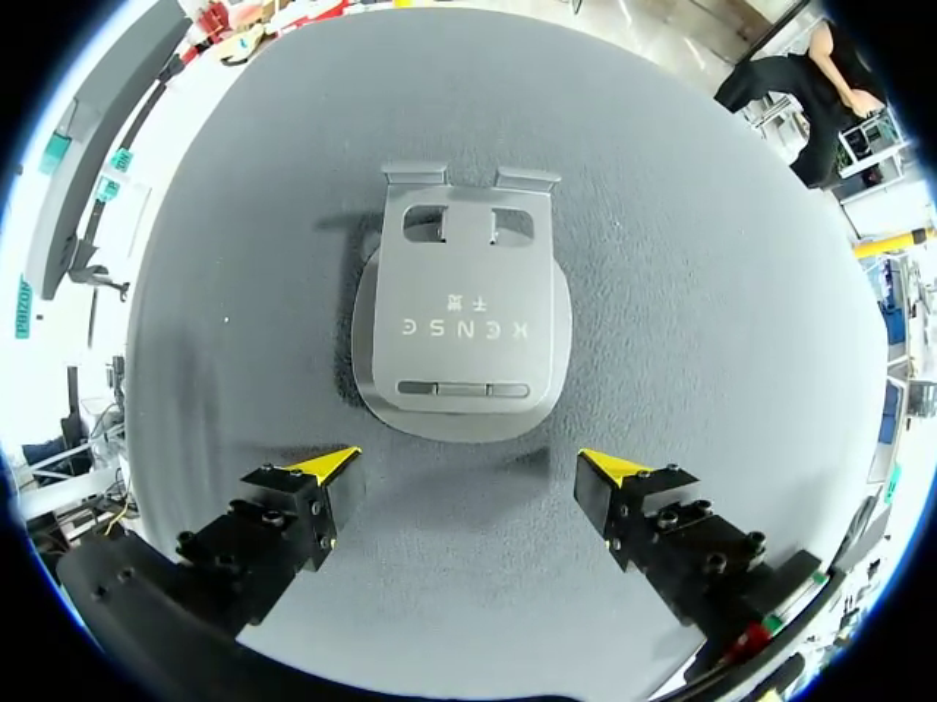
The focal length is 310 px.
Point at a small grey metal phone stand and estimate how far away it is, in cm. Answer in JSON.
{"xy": [463, 313], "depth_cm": 9.8}
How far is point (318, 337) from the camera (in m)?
0.113
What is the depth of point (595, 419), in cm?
11.7
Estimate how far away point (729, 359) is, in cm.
12.1
